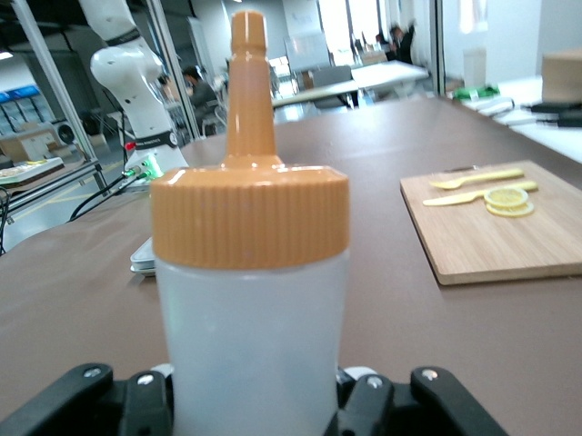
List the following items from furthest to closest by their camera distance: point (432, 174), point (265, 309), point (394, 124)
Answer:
1. point (394, 124)
2. point (432, 174)
3. point (265, 309)

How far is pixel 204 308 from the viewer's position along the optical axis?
79mm

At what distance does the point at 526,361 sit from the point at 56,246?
87.3 cm

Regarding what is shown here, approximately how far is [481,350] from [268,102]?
0.33 metres

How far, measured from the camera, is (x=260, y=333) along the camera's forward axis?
0.261 ft

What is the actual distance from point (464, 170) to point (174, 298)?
2.268ft

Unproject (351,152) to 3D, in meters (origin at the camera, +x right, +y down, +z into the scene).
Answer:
(0.163, -0.190, 0.991)

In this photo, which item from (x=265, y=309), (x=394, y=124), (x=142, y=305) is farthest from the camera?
(x=394, y=124)

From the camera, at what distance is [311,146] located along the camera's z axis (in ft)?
3.73

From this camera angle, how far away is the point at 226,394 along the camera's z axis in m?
0.09

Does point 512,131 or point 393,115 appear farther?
point 393,115

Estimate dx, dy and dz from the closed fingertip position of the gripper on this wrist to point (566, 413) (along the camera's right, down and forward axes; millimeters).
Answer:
(209, 82, 91)

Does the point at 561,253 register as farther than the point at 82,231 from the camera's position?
No

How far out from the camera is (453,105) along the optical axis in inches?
50.02

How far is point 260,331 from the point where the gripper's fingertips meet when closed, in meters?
0.09

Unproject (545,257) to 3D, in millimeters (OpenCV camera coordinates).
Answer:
(282, 43, 390)

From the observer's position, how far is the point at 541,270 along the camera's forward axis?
381 mm

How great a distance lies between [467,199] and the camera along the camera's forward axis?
0.55 metres

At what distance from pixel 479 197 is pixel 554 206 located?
9.7cm

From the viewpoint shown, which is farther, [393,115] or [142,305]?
[393,115]

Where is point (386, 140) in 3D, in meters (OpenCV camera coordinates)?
(0.273, -0.234, 1.037)

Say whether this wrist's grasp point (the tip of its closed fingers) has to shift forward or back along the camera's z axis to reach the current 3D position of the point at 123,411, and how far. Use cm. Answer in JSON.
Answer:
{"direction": "back", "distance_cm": 6.5}

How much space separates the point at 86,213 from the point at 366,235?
81.0cm

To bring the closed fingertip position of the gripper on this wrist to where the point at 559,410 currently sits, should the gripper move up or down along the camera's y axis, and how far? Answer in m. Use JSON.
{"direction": "down", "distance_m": 0.081}

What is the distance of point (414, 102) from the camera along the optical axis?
148.5 centimetres

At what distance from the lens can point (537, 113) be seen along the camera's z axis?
0.96 metres

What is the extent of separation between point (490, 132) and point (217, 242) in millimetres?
1003
